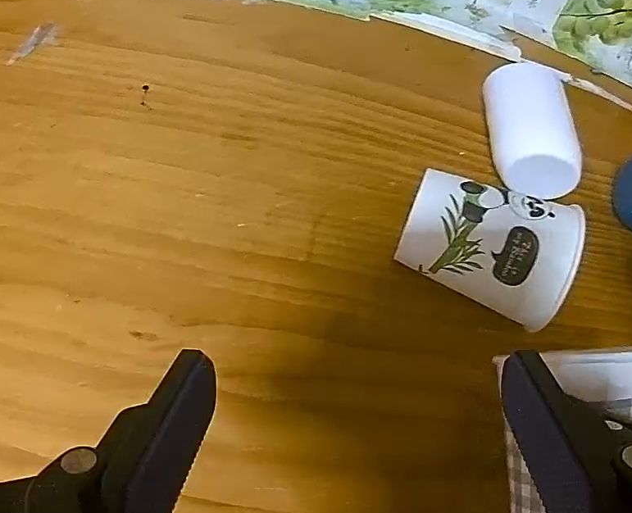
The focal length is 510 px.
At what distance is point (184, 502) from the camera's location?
7.39 inches

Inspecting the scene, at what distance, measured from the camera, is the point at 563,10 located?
1.484 ft

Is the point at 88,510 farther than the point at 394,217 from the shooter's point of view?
No

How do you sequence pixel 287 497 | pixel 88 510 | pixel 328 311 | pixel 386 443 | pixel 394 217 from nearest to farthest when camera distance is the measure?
pixel 88 510 → pixel 287 497 → pixel 386 443 → pixel 328 311 → pixel 394 217

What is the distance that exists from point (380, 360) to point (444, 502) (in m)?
0.076

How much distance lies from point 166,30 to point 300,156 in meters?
0.155

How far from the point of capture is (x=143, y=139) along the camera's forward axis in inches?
11.08

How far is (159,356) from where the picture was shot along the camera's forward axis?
8.62 inches

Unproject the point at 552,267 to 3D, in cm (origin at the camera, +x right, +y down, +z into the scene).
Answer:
(10.9, 0.6, 21.5)

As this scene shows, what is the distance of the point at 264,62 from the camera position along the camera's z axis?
1.113ft

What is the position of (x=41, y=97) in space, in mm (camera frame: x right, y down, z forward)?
(-181, -100, 283)

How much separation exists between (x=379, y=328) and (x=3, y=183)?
0.223 metres

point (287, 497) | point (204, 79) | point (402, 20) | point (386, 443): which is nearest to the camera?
point (287, 497)

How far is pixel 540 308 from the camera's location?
0.730 ft

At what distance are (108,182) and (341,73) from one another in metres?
0.186

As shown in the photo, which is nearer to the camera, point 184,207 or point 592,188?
point 184,207

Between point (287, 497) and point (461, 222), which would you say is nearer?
point (287, 497)

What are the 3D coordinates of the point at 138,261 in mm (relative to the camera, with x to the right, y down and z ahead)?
(-89, 3, 241)

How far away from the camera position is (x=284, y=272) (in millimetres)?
256

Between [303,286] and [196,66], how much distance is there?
17.8 cm

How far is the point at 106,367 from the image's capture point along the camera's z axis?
0.689ft

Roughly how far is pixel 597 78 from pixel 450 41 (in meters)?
0.182

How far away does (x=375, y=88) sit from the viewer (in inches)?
13.73
